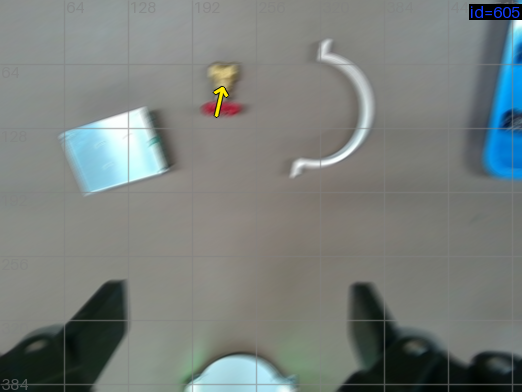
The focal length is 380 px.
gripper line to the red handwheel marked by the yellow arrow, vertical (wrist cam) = 13.0 centimeters up
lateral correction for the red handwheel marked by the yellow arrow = Left
